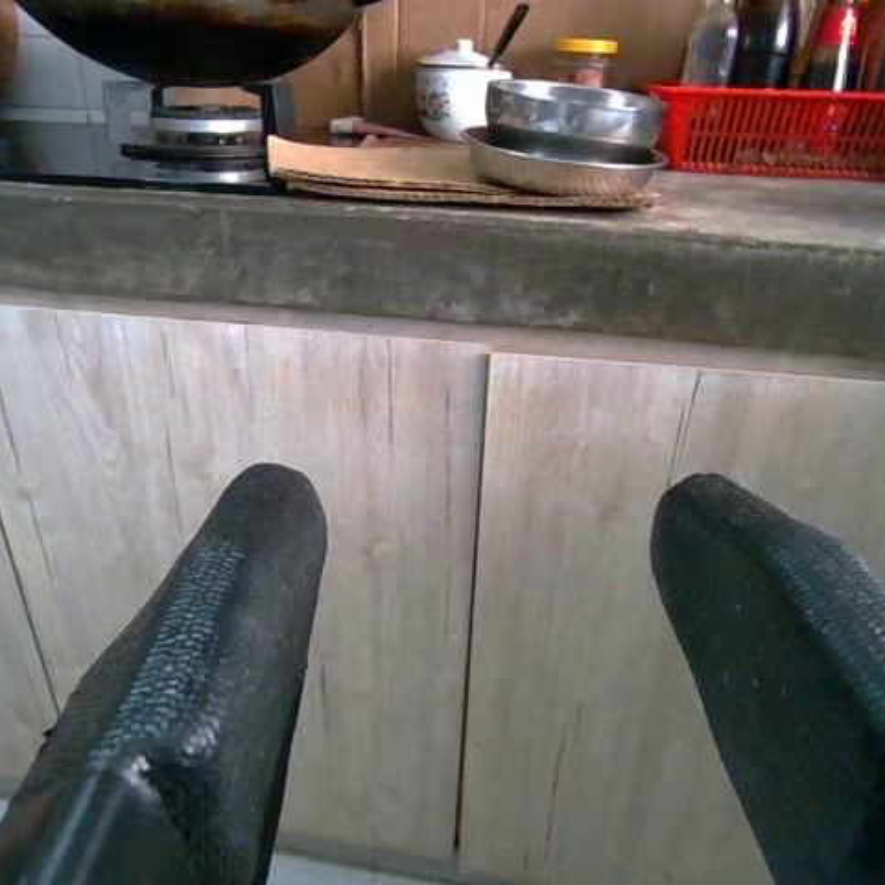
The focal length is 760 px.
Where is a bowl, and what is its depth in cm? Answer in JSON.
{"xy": [563, 120], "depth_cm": 55.2}
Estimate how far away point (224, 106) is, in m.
0.752
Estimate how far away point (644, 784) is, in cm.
72.5
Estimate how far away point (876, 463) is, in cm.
53.6
